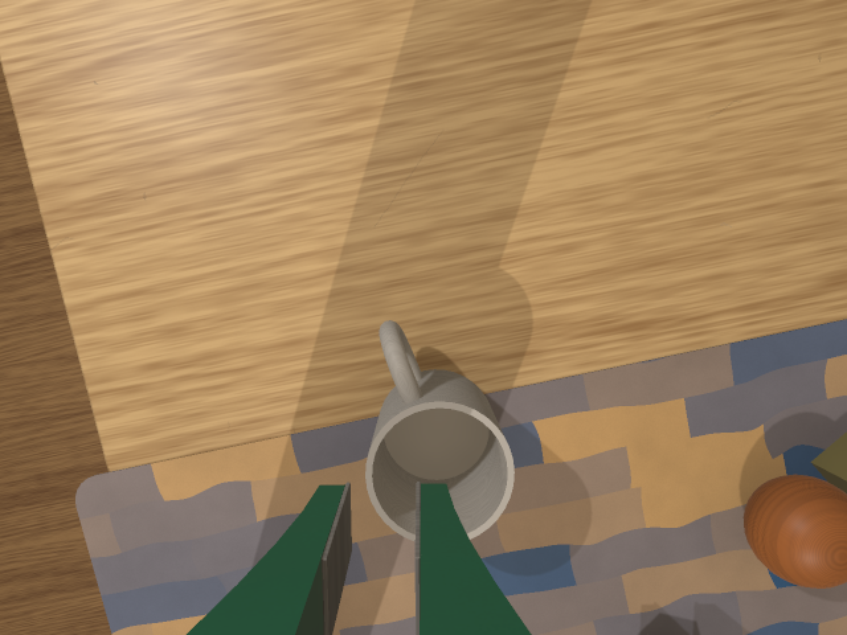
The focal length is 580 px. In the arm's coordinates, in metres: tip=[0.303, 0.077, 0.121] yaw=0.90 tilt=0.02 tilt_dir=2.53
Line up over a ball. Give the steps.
Ball: at (800, 529)
Spot straight below the gripper: (401, 398)
Offset right in the image ~ 0.196 m
Offset up in the image ~ -0.072 m
Image right, in the arm's axes = (cos(yaw), sin(yaw)) = (cos(0.90), sin(0.90)) = (0.622, 0.783)
Image up, in the arm's axes = (-sin(yaw), cos(yaw)) = (-0.783, 0.622)
Move = offset right * image right + offset up * image up = 0.196 * (0.622, 0.783) + (-0.072) * (-0.783, 0.622) = (0.178, 0.109) m
New position = tip + move = (0.303, 0.077) + (0.178, 0.109) = (0.481, 0.186) m
Length of the move = sqrt(0.178**2 + 0.109**2) = 0.209 m
Lined up to begin with (within 0.02 m)? 0.209 >= 0.02, so no
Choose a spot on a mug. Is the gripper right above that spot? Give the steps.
Mug: at (436, 443)
Spot straight below the gripper: (401, 398)
Offset right in the image ~ 0.017 m
Offset up in the image ~ -0.041 m
Image right, in the arm's axes = (cos(yaw), sin(yaw)) = (cos(0.90), sin(0.90)) = (0.622, 0.783)
Image up, in the arm's axes = (-sin(yaw), cos(yaw)) = (-0.783, 0.622)
Move = offset right * image right + offset up * image up = 0.017 * (0.622, 0.783) + (-0.041) * (-0.783, 0.622) = (0.043, -0.012) m
New position = tip + move = (0.303, 0.077) + (0.043, -0.012) = (0.346, 0.065) m
Length of the move = sqrt(0.043**2 + (-0.012)**2) = 0.045 m
Lined up (within 0.02 m)? 0.045 >= 0.02, so no
